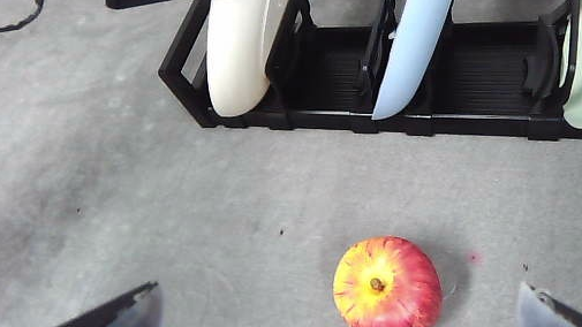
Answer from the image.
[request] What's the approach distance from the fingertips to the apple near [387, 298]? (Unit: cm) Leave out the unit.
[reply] 16.5
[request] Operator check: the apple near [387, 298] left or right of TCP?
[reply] right
